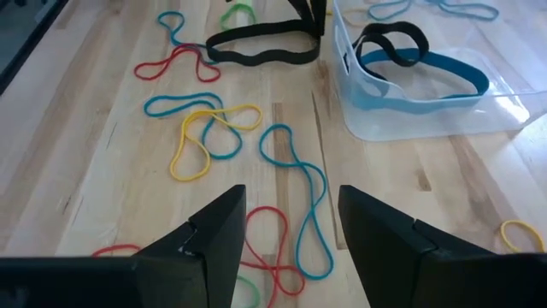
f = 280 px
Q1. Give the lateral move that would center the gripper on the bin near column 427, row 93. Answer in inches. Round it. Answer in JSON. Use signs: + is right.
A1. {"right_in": 6}

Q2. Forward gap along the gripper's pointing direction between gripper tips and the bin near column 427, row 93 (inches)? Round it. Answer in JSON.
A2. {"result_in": 8}

